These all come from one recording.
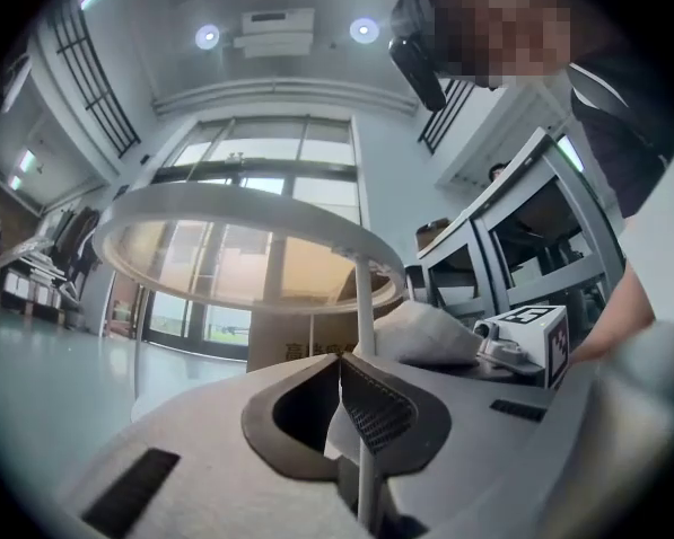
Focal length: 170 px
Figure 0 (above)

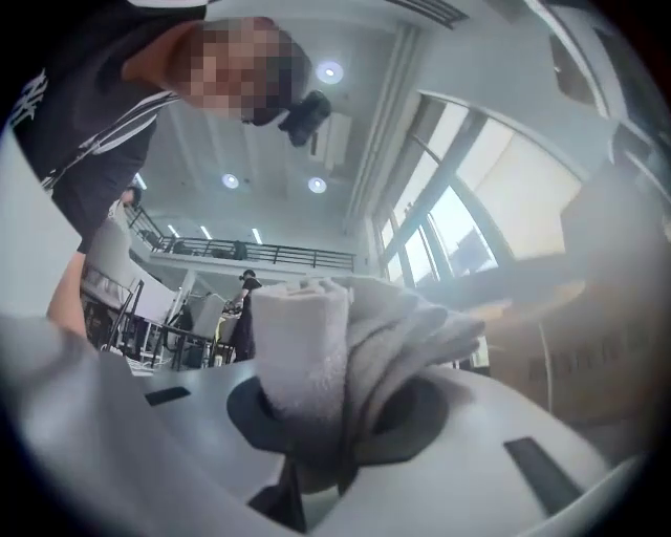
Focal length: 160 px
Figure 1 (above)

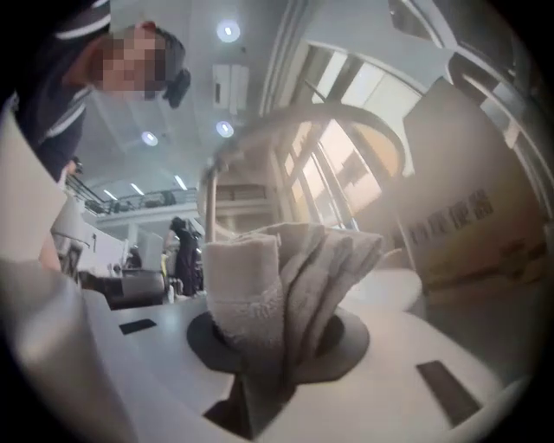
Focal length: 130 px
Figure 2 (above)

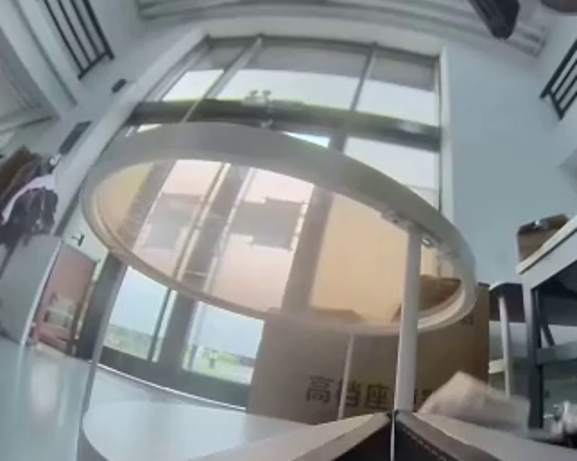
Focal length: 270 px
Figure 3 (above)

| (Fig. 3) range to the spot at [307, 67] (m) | 3.46 |
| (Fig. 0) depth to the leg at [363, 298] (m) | 0.14 |
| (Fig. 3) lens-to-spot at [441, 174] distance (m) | 2.12 |
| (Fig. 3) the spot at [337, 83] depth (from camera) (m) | 3.16 |
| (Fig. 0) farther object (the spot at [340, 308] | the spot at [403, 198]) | spot at [403, 198] |
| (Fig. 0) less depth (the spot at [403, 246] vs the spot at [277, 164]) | spot at [403, 246] |
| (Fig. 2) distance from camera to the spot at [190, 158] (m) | 4.84 |
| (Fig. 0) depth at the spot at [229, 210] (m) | 0.09 |
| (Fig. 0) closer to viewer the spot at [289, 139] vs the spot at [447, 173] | spot at [447, 173] |
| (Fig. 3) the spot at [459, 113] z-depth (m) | 2.24 |
